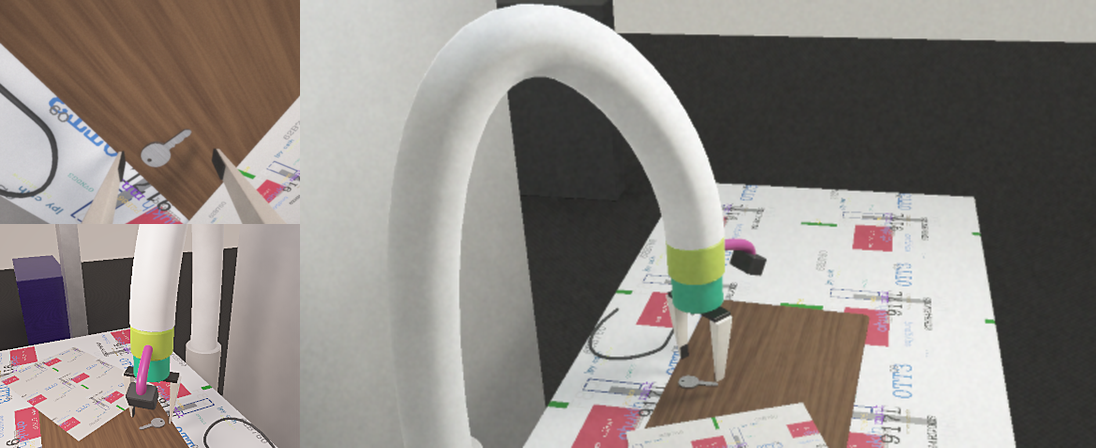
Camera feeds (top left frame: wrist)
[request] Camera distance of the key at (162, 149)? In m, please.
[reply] 0.142 m
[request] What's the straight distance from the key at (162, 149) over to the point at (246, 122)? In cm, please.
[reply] 7.0 cm
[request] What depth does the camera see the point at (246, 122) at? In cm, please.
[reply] 13.6 cm
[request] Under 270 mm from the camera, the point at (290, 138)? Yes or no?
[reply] Yes
